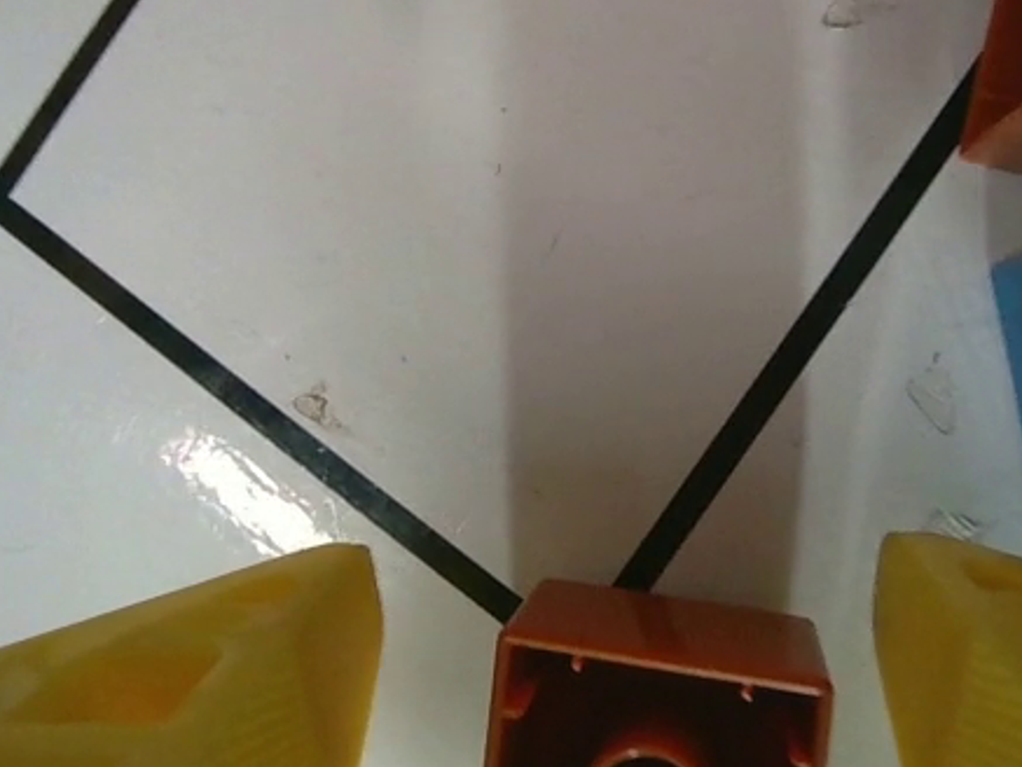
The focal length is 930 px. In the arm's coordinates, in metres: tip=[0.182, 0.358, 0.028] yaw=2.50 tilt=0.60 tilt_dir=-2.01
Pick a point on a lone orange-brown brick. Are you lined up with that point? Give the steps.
Lone orange-brown brick: at (663, 698)
Spot straight below the gripper: (624, 587)
Offset right in the picture ≈ 0.005 m
Offset up in the picture ≈ -0.008 m
Picture right, in the arm's axes = (cos(yaw), sin(yaw)) = (cos(2.50), sin(2.50)) = (-0.801, 0.598)
Picture up, in the arm's axes = (-sin(yaw), cos(yaw)) = (-0.598, -0.801)
Move = offset right × picture right + offset up × picture up = 0.005 × (-0.801, 0.598) + (-0.008) × (-0.598, -0.801) = (0.001, 0.009) m
New position = tip + move = (0.182, 0.358) + (0.001, 0.009) = (0.183, 0.367) m
Length of the move = √(0.001² + 0.009²) = 0.009 m
Lined up (within 0.02 m)? 0.009 < 0.02, so yes
